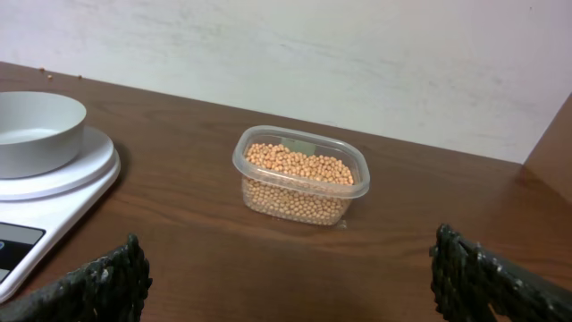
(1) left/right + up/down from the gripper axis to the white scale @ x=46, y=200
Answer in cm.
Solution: left 23, then down 8
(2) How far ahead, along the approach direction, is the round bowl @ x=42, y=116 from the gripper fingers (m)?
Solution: 0.25
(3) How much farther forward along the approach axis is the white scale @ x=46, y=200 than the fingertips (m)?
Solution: 0.16
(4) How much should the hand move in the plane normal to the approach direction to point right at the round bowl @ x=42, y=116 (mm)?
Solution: left 282, then down 22
